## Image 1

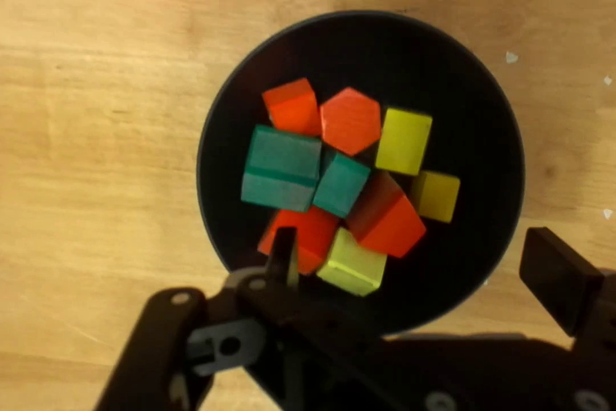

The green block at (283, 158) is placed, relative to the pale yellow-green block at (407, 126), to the left in this shot.
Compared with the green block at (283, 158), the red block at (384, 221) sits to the right in the photo.
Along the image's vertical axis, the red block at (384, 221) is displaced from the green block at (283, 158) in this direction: down.
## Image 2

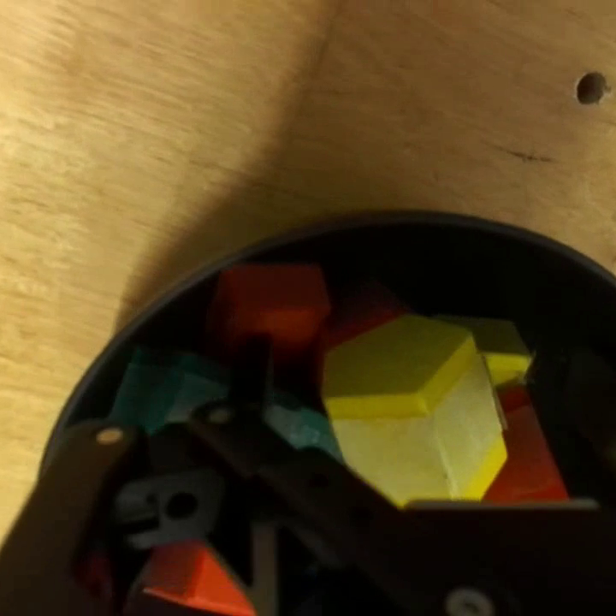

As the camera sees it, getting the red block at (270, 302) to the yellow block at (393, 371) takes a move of 3 centimeters right, 2 centimeters down and 1 centimeter back.
